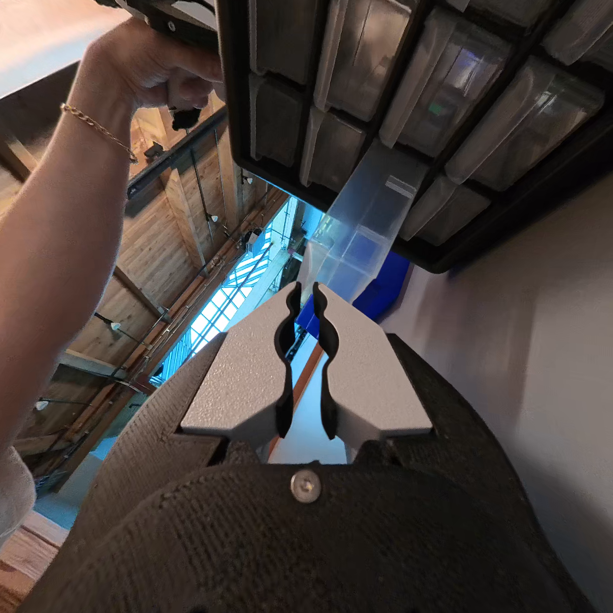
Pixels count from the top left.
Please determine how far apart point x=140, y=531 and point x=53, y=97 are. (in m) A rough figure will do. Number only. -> 3.33
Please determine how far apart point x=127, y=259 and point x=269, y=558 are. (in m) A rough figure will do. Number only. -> 4.52
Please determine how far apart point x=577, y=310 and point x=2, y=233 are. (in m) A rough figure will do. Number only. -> 0.37
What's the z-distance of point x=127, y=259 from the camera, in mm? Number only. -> 3694
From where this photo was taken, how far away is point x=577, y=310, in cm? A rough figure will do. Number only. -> 10
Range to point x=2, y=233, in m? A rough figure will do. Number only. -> 0.21
